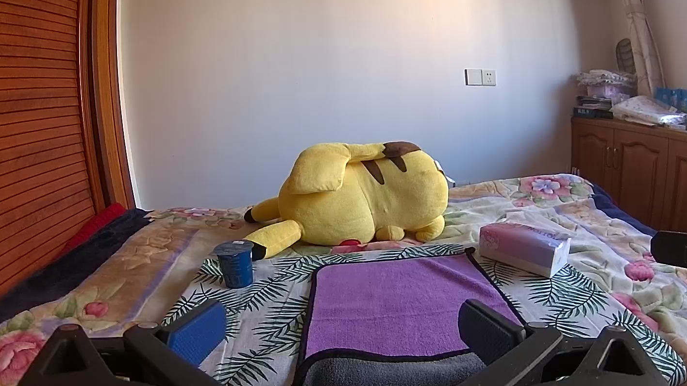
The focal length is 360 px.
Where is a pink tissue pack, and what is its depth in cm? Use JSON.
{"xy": [531, 249], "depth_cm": 54.3}
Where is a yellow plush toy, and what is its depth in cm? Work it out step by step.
Position in the image: (342, 192)
Opposite edges: (339, 143), (349, 239)
Span in pixels = sqrt((349 - 339)^2 + (239 - 143)^2) = 97 px
Real span ≈ 21.2 cm
Distance from the camera = focal length * real span / span in pixels = 360 * 21.2 / 97 = 78.7 cm
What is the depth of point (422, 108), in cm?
171.2
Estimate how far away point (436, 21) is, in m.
1.576
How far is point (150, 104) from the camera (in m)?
1.660
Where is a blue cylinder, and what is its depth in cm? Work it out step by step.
Position in the image: (234, 256)
Opposite edges: (233, 241), (233, 288)
Span in pixels = 288 - 241 = 47 px
Real span ≈ 7.9 cm
Distance from the camera = focal length * real span / span in pixels = 360 * 7.9 / 47 = 60.5 cm
